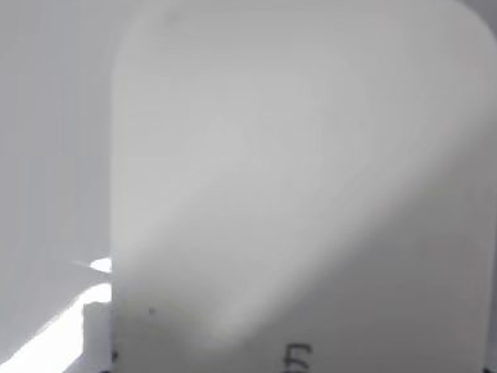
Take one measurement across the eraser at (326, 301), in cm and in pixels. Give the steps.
Actual size ≈ 5.9 cm
Opposite edges: (113, 298), (490, 304)
Apparent size = √((490 − 113)² + (304 − 298)²) = 377 px
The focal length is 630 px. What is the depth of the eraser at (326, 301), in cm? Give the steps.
Depth = focal length × actual size / apparent size = 630 × 5.9 / 377 = 9.9 cm
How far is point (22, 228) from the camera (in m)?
0.133
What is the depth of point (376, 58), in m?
0.096
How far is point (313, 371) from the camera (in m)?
0.100
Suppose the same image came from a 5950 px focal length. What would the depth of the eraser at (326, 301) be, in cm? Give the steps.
Depth = focal length × actual size / apparent size = 5950 × 5.9 / 377 = 93.1 cm
